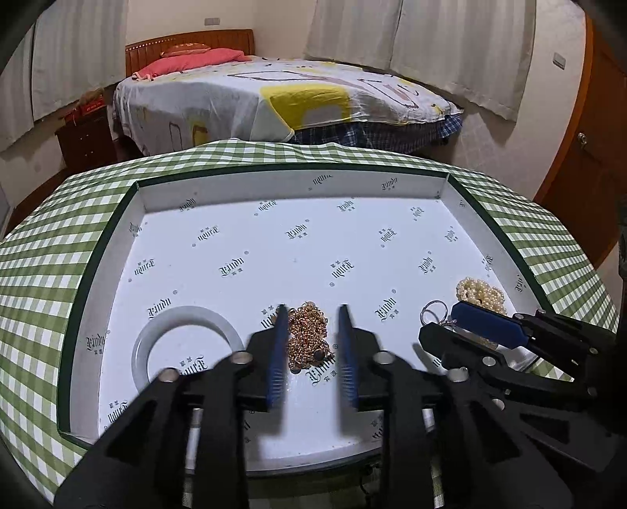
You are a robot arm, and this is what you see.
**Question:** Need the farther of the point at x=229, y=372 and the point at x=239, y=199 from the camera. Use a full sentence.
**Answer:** Between the point at x=229, y=372 and the point at x=239, y=199, the one lying at greater depth is the point at x=239, y=199.

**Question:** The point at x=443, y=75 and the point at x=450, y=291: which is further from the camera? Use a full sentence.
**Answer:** Between the point at x=443, y=75 and the point at x=450, y=291, the more distant from the lens is the point at x=443, y=75.

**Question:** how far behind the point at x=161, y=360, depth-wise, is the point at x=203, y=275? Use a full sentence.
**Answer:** From the viewpoint, the point at x=203, y=275 is farther than the point at x=161, y=360 by approximately 4 centimeters.

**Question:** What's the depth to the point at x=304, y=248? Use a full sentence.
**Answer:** From the lens, the point at x=304, y=248 is about 18 centimeters away.

